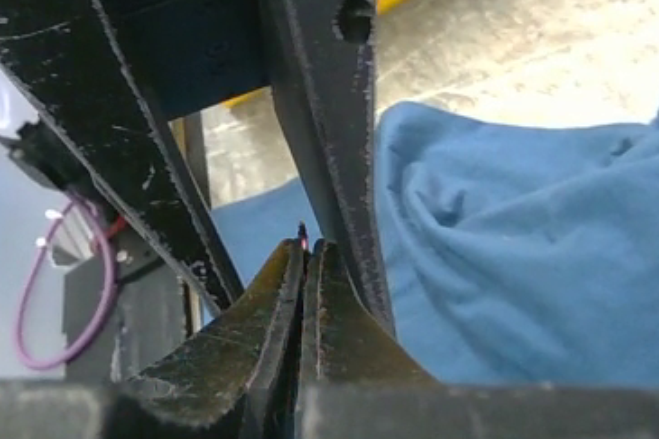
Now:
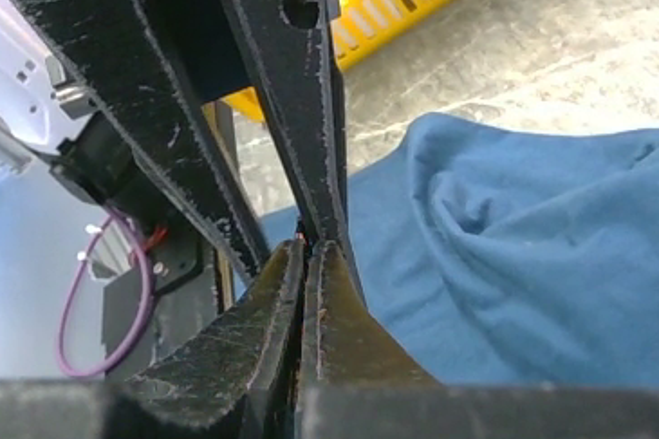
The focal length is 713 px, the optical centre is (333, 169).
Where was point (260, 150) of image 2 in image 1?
[229, 136]
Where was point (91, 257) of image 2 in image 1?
[51, 243]
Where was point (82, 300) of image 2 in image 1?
[41, 288]
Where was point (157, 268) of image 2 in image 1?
[121, 256]
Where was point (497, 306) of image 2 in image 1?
[472, 300]
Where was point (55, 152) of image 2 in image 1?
[14, 136]
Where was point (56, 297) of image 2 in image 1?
[14, 284]
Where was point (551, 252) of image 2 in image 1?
[529, 247]
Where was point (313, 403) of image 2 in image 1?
on the gripper
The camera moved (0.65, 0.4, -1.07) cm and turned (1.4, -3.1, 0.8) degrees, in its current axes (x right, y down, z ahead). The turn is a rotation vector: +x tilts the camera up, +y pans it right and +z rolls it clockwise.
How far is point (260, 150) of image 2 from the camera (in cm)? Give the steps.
Same point in image 1: (229, 136)
Lens distortion: small
Without the rotation = (229, 136) rotated by (-1.4, 3.1, -0.8) degrees = (268, 155)
Parallax in x = 268 - 260 = 8 px, too small to triangulate
Estimated depth ≈ 65.3 cm
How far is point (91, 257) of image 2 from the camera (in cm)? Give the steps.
Same point in image 1: (51, 243)
Lens distortion: small
Without the rotation = (51, 243) rotated by (-1.4, 3.1, -0.8) degrees = (95, 263)
Parallax in y = 263 - 257 = 6 px, too small to triangulate
Estimated depth ≈ 70.1 cm
